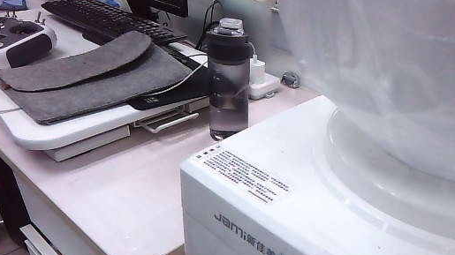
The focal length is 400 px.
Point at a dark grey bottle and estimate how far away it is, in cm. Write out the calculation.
Position in the image: (227, 80)
Endpoints: (209, 78), (249, 78)
Apparent size = 249 - 209 = 40 px
Actual size ≈ 6.6 cm
Distance = focal length · actual size / apparent size = 400 · 6.6 / 40 = 66.0 cm
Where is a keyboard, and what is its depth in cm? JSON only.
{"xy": [106, 19], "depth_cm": 97.4}
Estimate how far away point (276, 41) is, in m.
0.954
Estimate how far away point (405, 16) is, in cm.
17.1
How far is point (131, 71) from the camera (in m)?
0.756
